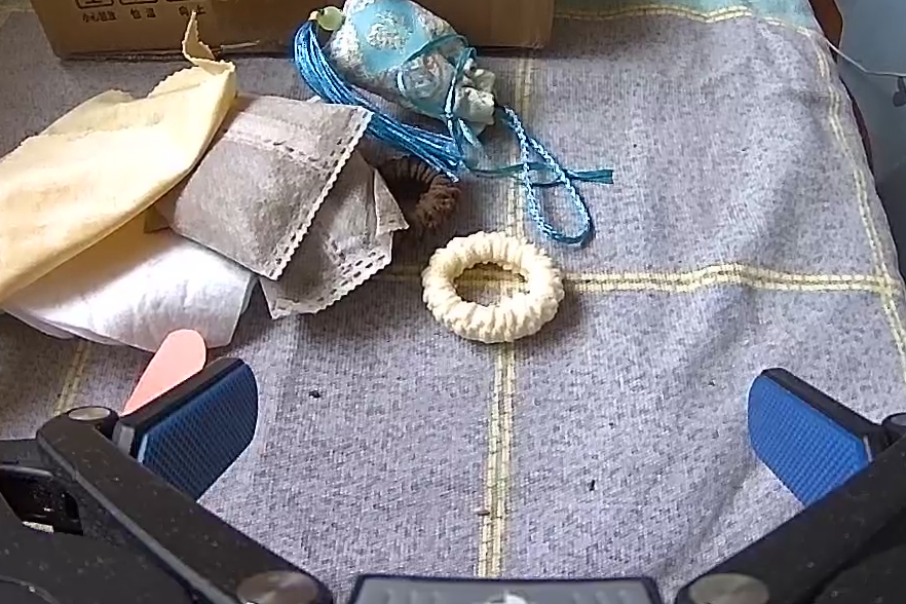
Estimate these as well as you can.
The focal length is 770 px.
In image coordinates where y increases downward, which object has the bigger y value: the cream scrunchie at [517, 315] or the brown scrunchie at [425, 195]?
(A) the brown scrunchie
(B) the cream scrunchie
B
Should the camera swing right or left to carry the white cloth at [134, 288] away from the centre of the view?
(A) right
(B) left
A
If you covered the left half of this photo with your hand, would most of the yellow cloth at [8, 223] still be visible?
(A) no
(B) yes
A
